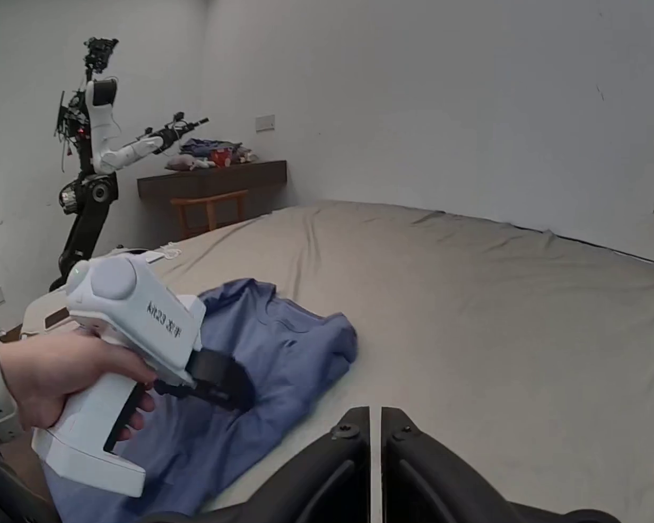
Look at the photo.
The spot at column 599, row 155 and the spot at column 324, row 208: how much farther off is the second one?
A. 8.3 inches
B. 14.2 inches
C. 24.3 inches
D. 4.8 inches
C
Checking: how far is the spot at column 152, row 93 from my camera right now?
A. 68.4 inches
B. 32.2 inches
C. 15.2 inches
A
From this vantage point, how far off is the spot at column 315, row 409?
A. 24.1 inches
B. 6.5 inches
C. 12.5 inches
C
